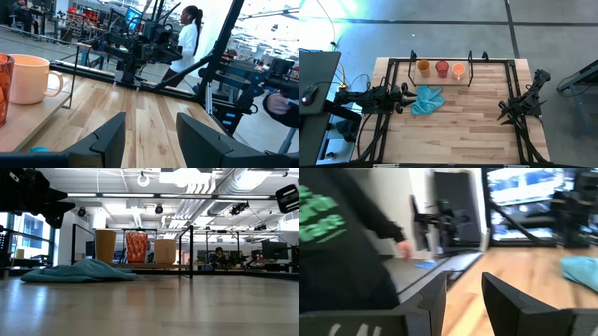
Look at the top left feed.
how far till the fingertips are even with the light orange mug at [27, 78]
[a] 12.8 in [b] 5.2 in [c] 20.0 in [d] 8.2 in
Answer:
d
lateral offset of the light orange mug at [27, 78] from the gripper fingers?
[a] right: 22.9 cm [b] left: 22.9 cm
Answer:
b
